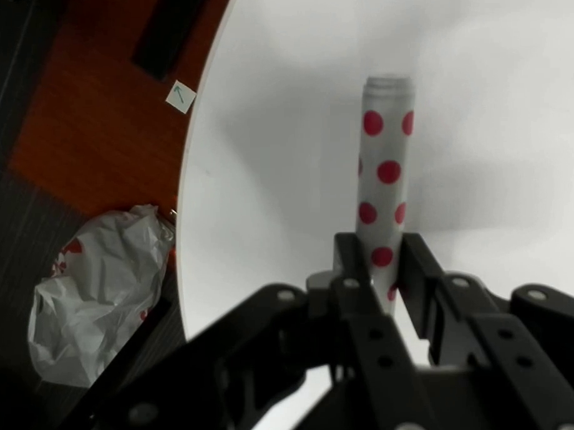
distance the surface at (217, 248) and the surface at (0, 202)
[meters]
1.122

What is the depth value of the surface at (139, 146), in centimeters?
101.7

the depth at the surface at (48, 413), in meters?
1.353

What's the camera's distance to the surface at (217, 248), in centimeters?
21.4

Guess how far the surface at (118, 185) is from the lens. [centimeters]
105.7

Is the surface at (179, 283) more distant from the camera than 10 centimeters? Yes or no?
Yes

